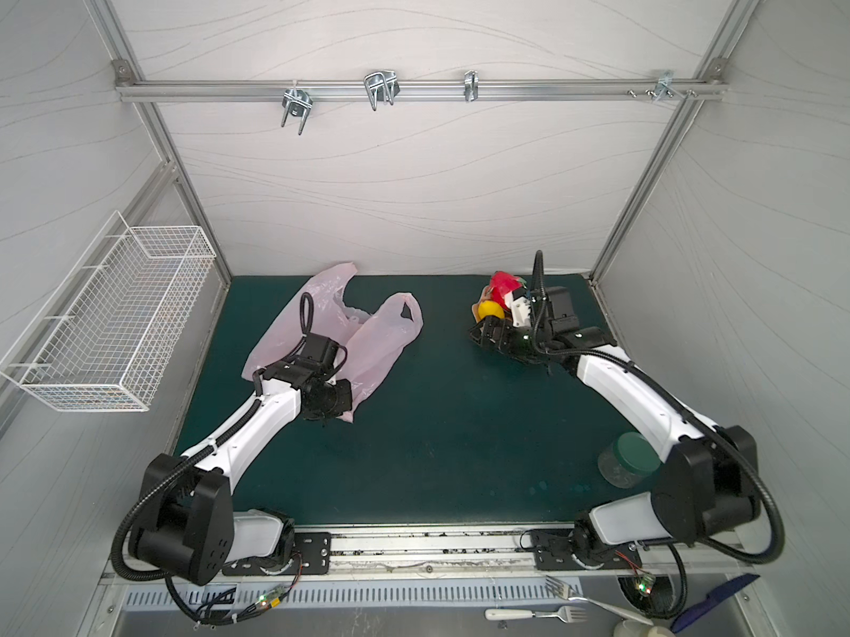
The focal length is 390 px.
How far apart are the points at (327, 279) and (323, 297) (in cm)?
5.2
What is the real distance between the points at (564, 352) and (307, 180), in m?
0.760
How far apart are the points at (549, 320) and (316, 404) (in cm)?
41.9
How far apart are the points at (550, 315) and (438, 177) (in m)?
0.522
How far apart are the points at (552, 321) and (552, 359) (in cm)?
6.9
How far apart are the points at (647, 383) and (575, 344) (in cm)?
11.4
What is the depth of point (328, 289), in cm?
108.0
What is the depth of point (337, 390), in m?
0.779
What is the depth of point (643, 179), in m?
1.013
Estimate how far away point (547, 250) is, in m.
1.213
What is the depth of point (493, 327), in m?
0.773
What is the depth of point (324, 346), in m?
0.701
